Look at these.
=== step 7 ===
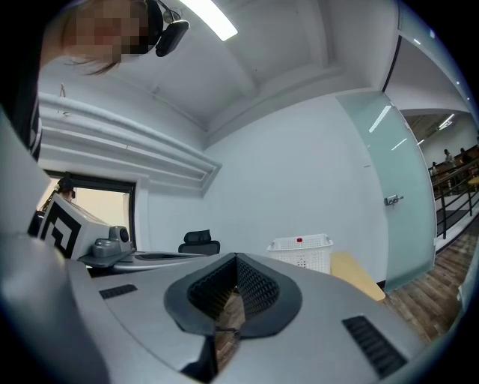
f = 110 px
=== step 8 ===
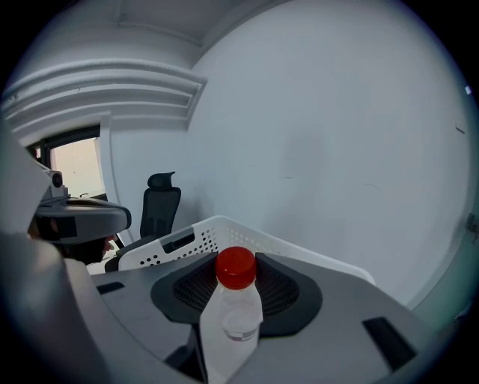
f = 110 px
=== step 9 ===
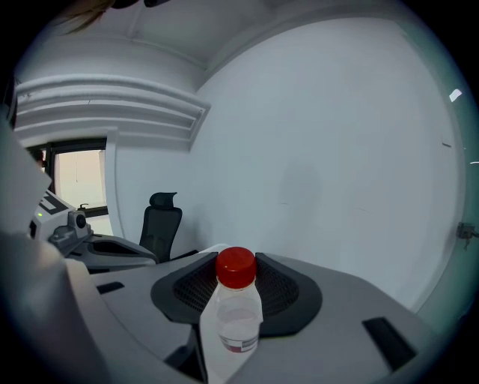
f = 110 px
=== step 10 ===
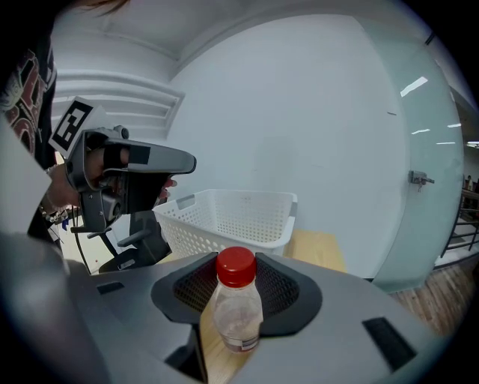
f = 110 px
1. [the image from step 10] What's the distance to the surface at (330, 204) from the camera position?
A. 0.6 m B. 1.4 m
A
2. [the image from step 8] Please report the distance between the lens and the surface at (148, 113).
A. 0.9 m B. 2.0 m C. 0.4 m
A
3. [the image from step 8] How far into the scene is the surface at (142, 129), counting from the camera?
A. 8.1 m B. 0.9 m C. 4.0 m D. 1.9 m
B
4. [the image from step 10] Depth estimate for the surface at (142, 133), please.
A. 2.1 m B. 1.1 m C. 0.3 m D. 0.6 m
B
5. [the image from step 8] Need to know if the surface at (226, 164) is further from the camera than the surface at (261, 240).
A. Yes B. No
A
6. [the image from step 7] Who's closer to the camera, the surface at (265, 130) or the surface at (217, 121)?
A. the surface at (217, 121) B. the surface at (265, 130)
B
